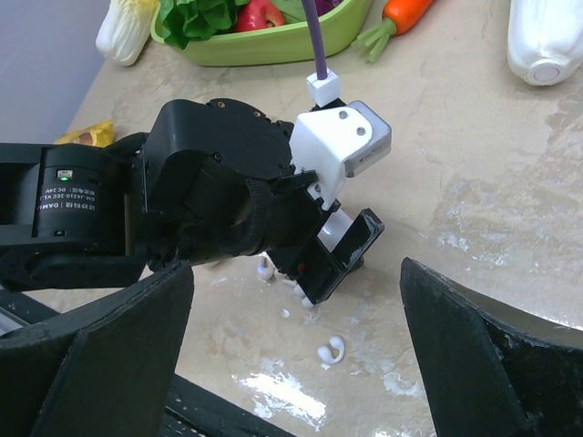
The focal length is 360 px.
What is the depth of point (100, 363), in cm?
8.0
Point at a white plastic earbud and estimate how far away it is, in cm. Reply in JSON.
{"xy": [324, 354], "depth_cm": 35.4}
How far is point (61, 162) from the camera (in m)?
0.20
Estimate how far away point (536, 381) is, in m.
0.06
